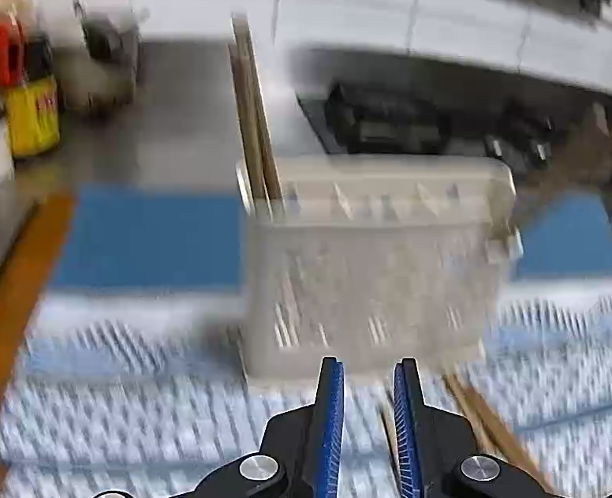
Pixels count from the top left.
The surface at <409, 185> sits 33.5cm from the camera.
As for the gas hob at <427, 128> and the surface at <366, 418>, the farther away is the gas hob at <427, 128>.
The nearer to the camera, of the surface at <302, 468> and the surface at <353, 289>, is the surface at <302, 468>.
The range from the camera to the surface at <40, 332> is 35.1cm.
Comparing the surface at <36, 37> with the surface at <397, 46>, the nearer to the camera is the surface at <36, 37>.
